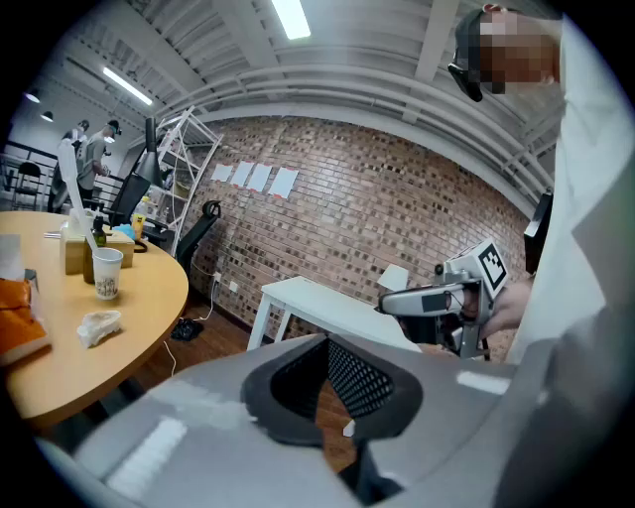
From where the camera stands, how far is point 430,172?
1.123 meters

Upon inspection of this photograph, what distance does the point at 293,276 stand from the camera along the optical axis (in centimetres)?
130.4

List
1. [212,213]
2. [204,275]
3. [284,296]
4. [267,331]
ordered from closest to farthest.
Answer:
[284,296] → [212,213] → [267,331] → [204,275]

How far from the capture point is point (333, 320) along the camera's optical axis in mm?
638

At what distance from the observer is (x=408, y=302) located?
172 mm

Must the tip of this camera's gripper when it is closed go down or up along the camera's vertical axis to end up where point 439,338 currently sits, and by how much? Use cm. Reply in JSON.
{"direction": "down", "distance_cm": 7.0}

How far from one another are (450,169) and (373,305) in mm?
1537

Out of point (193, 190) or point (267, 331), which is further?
point (193, 190)

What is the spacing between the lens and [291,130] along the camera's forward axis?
137.2cm

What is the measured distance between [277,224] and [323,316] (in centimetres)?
100.0

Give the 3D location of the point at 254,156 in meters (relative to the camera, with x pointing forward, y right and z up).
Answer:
(1.434, -0.769, 1.173)

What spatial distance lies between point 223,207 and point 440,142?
2.372m

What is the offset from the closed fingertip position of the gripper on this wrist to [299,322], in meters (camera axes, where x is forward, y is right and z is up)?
(1.172, -0.213, -0.524)

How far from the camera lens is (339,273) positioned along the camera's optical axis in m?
1.236

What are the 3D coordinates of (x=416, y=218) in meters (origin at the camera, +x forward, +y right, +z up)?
(1.142, 0.806, 0.344)

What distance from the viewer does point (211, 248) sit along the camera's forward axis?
1481mm

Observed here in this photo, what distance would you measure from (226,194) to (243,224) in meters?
0.482

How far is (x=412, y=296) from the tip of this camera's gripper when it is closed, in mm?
123

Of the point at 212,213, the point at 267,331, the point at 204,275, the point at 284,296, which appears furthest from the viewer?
the point at 204,275

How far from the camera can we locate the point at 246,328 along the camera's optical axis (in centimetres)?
136.1

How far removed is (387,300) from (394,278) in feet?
2.956

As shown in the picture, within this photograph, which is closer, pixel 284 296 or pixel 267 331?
pixel 284 296

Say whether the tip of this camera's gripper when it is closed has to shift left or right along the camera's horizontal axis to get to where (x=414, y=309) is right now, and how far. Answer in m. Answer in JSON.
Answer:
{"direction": "right", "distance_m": 0.108}

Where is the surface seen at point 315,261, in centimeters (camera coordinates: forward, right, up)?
(127.5, -5.9, -2.2)

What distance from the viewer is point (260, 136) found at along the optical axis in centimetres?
143.8

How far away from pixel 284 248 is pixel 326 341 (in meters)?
1.284

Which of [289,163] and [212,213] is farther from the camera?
[289,163]
